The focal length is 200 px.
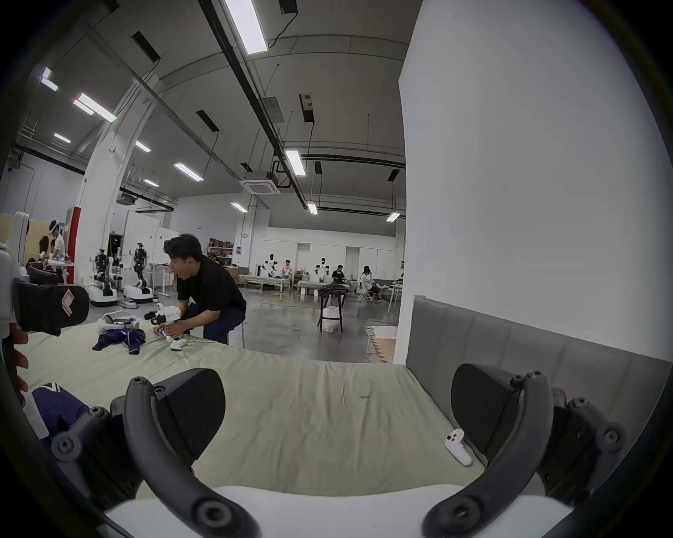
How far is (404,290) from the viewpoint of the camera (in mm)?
1429

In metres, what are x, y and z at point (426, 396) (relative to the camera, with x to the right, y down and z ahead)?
(0.360, 0.515, 0.656)

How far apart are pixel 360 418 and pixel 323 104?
6.214m

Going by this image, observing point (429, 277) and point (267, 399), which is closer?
point (267, 399)

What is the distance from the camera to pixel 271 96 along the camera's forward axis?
152.88 inches

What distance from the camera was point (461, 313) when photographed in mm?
578

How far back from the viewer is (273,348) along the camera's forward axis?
2288 mm

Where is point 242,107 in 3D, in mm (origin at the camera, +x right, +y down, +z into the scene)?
(-2689, -4602, 4130)

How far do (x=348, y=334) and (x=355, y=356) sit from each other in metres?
0.932

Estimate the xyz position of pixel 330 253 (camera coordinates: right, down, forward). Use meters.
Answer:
(-0.250, -0.634, 8.083)

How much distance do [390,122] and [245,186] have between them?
187.02 inches

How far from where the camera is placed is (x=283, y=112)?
4575 millimetres

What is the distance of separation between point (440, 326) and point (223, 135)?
7.857 m

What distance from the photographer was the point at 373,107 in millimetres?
4250

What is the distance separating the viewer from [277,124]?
16.497 feet

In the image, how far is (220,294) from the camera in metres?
1.209

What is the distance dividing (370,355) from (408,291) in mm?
1289

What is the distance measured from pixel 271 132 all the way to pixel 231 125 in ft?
9.907

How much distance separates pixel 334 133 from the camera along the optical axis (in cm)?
541.4

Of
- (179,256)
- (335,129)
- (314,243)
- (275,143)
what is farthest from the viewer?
(314,243)

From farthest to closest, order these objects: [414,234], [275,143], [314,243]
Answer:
[314,243]
[275,143]
[414,234]

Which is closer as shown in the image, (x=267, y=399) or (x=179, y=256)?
(x=267, y=399)

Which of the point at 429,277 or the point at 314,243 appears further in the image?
the point at 314,243
